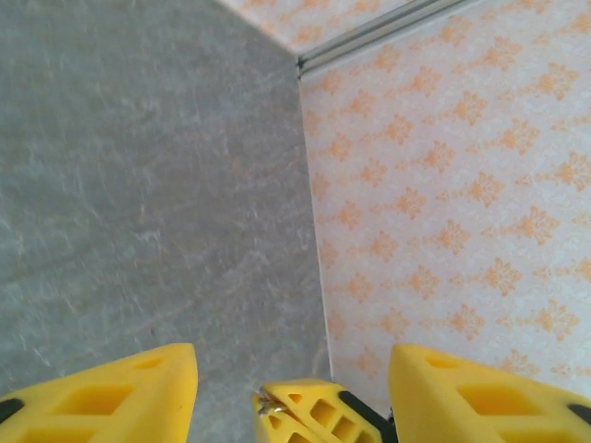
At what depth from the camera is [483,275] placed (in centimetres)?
63.2

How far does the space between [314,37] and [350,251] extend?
43.3 centimetres

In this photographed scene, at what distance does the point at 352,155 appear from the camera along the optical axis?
2.542 ft

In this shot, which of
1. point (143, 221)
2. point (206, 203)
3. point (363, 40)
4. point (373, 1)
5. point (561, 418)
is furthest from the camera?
point (363, 40)

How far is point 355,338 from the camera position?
2.449 ft

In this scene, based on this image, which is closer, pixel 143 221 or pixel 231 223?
pixel 143 221

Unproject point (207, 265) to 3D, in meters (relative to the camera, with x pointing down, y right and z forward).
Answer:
(0.055, -0.111, 0.483)

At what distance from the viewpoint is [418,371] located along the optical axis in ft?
0.25

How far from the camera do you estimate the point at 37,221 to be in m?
0.33

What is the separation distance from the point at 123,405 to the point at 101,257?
34.7 cm

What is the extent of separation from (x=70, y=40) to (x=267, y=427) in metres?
0.40

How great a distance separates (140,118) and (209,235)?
16.3 centimetres

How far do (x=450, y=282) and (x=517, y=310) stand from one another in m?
0.11

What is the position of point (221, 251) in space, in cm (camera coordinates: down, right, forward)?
(3.9, -9.8, 50.7)

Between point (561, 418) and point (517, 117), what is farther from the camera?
point (517, 117)

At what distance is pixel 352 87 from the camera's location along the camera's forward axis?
2.568 feet

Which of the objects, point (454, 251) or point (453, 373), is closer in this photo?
point (453, 373)

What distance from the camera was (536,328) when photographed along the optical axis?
589 millimetres

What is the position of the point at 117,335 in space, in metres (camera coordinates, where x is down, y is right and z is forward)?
(0.111, -0.174, 0.371)

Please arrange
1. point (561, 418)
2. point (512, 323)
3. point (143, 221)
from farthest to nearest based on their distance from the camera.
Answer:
point (512, 323), point (143, 221), point (561, 418)

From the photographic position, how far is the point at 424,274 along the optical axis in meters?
0.68

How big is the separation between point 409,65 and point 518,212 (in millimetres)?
329

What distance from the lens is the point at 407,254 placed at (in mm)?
703
